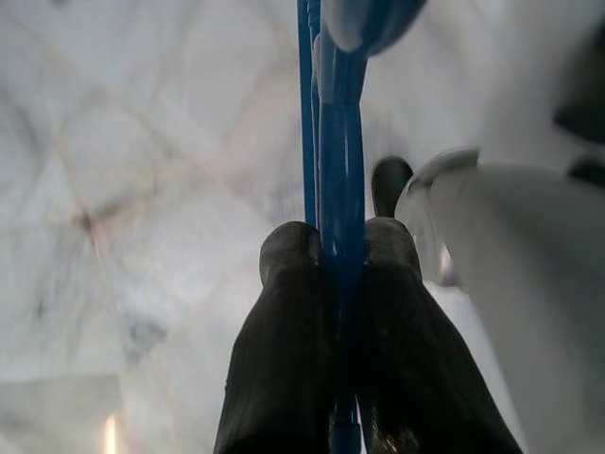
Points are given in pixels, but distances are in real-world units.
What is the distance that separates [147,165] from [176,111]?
10.6cm

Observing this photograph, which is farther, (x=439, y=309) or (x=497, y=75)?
(x=497, y=75)

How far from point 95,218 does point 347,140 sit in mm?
718

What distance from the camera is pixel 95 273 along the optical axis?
69.9 centimetres

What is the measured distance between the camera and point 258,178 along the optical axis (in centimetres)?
62.9

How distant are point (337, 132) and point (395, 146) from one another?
0.545 m

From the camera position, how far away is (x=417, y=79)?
560mm

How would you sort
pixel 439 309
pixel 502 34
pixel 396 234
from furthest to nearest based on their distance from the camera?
pixel 502 34 → pixel 396 234 → pixel 439 309

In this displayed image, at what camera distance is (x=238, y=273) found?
25.81 inches

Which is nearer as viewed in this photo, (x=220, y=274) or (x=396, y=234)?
(x=396, y=234)

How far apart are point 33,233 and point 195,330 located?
360 millimetres

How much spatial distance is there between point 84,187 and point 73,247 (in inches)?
4.59

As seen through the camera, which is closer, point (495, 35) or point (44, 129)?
point (495, 35)

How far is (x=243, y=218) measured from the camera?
639 mm

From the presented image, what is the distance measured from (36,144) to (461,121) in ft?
2.378

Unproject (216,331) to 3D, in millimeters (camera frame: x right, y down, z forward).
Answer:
(-155, 182, 677)

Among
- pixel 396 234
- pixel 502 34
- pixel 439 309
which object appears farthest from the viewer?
pixel 502 34

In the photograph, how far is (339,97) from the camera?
68mm

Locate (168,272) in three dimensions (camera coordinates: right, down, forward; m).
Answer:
(-0.240, 0.077, 0.673)

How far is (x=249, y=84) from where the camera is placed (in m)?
0.596

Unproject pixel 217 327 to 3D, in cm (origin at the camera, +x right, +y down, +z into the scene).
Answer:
(-15.2, 17.5, 67.5)

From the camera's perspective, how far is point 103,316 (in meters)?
0.712

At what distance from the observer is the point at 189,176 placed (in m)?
0.645
